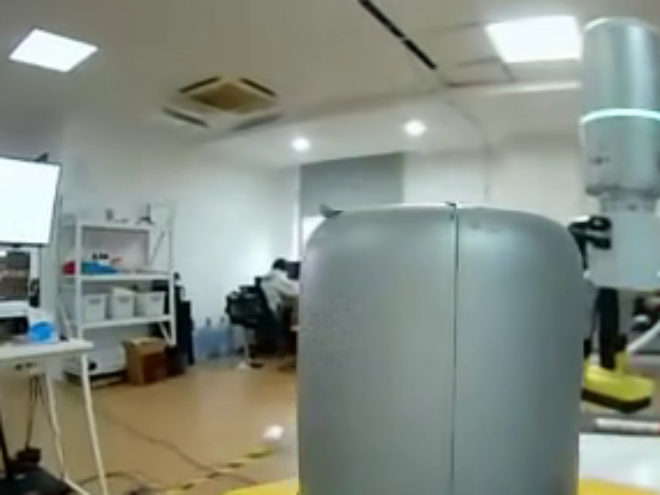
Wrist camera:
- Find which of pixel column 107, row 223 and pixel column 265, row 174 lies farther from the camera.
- Pixel column 265, row 174 is farther.
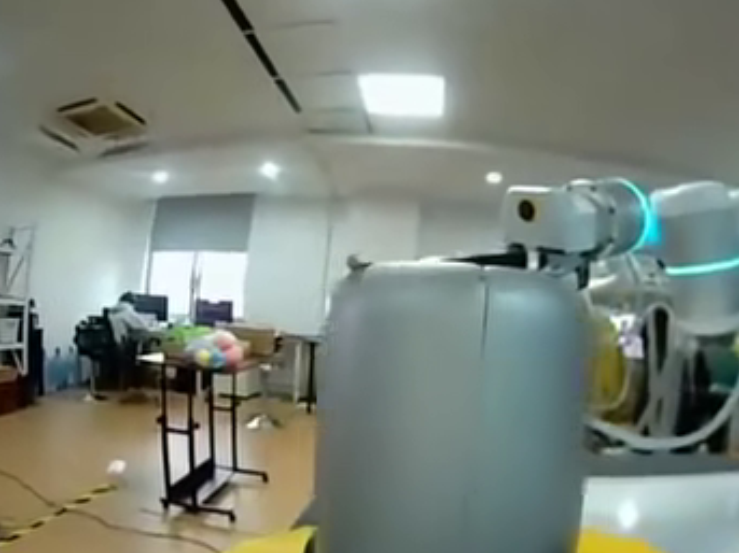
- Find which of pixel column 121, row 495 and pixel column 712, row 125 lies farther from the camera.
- Pixel column 712, row 125 is farther.
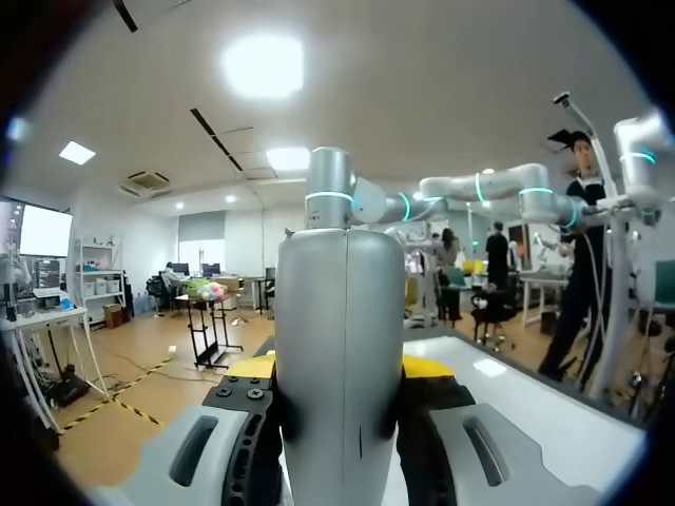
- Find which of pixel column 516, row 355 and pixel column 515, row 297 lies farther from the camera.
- Pixel column 515, row 297 is farther.
